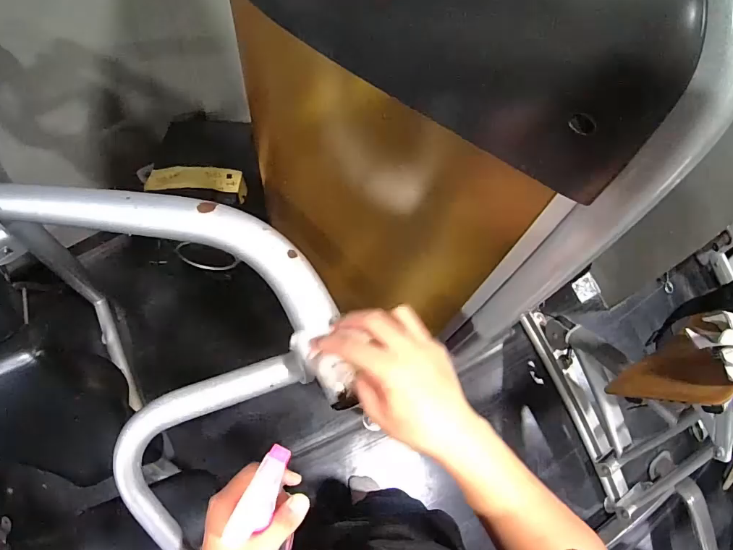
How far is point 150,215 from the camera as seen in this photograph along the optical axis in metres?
0.446

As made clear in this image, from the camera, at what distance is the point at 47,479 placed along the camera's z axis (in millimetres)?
1144

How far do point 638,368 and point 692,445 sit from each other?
3.712 feet

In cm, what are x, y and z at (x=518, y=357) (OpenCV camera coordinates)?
(56.4, 28.7, 154.5)

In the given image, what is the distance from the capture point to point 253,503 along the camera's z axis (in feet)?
0.963

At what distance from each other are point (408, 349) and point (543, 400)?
1.381 m

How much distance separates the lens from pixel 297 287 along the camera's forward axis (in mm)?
443

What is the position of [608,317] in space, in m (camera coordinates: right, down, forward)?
(1.054, 0.158, 1.706)

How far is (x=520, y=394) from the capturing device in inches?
60.51

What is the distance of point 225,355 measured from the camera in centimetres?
154.1

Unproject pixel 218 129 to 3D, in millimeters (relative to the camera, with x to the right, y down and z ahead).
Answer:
(-440, -457, 1265)

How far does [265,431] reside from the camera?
1304 millimetres

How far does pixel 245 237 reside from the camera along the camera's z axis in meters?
0.449

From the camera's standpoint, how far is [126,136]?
1152mm

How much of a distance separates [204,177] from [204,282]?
1.817ft
